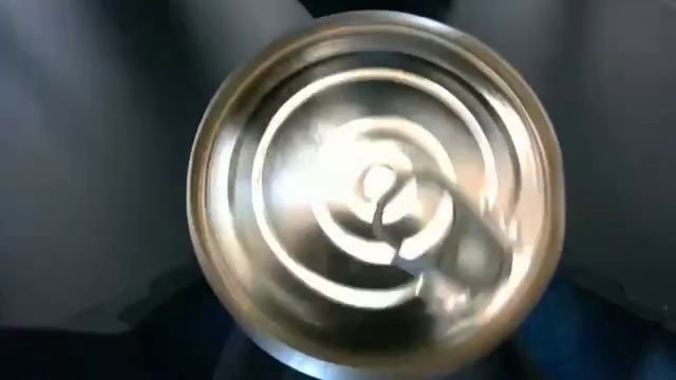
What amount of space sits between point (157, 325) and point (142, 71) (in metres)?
0.17

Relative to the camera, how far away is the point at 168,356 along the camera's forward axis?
2.63 inches

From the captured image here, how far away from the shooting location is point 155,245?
131 mm

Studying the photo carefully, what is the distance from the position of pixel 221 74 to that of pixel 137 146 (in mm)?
56

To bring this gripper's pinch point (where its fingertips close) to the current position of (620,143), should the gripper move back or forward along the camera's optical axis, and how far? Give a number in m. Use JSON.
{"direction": "forward", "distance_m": 0.036}

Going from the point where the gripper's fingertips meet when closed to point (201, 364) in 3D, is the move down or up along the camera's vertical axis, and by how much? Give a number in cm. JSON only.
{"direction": "down", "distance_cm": 2.1}

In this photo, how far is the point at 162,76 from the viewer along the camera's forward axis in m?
0.18

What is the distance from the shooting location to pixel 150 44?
197 mm

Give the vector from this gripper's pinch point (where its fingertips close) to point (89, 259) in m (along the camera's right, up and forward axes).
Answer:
(-0.108, -0.006, 0.022)

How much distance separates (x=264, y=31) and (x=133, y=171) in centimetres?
10.7

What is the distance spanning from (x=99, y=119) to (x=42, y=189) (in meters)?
0.04

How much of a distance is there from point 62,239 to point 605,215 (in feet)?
0.70

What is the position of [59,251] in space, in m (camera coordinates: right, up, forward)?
(-0.112, -0.023, 0.134)

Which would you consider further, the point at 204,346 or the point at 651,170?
the point at 651,170

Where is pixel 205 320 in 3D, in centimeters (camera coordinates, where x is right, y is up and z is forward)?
(-3.2, -3.0, 8.0)

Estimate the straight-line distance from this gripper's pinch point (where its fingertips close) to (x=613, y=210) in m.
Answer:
0.10

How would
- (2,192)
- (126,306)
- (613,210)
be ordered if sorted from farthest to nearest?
(2,192) → (613,210) → (126,306)

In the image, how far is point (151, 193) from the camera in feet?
0.47

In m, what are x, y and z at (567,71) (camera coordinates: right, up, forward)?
(0.113, 0.061, 0.169)

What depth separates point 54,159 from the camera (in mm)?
158

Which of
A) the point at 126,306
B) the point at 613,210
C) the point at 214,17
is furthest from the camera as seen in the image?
the point at 214,17

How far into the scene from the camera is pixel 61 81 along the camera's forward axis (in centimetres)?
18.5

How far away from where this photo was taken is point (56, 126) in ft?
0.55

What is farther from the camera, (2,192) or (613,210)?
(2,192)

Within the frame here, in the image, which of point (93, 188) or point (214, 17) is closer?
point (93, 188)

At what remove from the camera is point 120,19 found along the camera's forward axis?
0.21 m

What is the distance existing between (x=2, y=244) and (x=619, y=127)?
0.27m
